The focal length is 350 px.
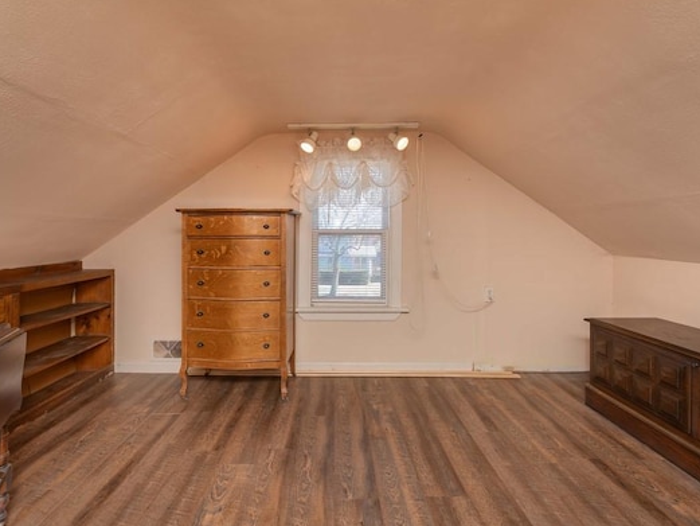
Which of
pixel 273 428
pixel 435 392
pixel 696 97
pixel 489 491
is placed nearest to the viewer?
pixel 696 97

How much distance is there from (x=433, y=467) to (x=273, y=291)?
58.4 inches

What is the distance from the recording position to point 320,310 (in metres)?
3.07

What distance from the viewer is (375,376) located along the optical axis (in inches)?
120

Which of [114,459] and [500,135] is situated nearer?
[114,459]

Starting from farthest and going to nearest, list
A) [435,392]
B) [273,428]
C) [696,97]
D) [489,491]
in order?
[435,392] > [273,428] > [489,491] > [696,97]

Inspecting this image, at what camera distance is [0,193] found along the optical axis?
160 centimetres

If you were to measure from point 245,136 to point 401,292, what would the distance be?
1875mm

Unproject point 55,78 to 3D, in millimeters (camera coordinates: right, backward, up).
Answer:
(-1102, -1254, 689)

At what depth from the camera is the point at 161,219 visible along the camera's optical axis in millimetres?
3000

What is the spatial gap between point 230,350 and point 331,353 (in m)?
0.93

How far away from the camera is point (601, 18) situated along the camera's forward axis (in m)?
1.28

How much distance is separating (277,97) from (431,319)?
2189 mm

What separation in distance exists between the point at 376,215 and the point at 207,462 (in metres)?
2.19

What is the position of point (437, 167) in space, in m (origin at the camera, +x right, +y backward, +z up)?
(0.77, -3.09, 0.85)

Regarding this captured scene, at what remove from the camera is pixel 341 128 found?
9.31 ft

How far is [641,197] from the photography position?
81.1 inches

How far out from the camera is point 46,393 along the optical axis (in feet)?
7.90

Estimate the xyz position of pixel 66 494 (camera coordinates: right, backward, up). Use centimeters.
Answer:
(-131, -159, -107)

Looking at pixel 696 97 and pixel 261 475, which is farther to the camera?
pixel 261 475

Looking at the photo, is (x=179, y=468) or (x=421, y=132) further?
(x=421, y=132)

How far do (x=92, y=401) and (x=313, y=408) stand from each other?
63.1 inches

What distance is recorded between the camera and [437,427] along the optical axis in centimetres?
225
